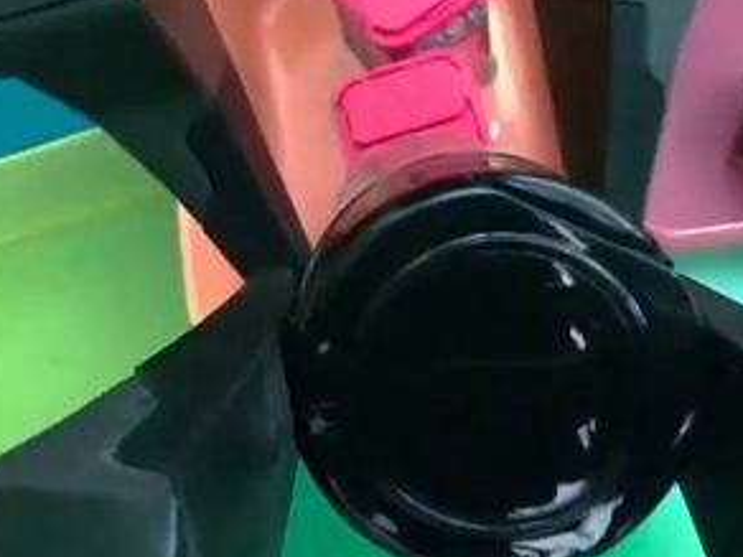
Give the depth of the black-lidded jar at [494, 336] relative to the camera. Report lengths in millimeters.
approx. 87 mm
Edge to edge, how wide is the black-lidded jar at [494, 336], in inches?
approx. 1.8 in
